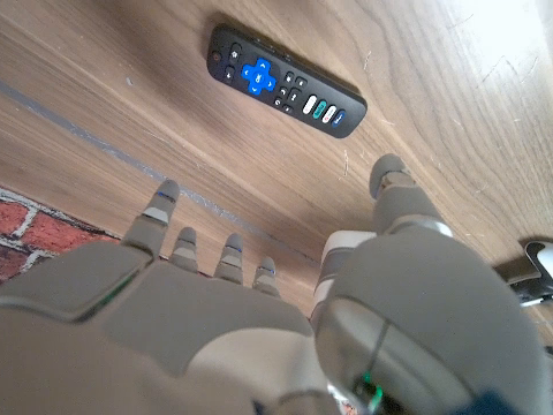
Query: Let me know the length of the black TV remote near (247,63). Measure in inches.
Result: 5.4 inches
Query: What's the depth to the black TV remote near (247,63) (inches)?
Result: 8.0 inches
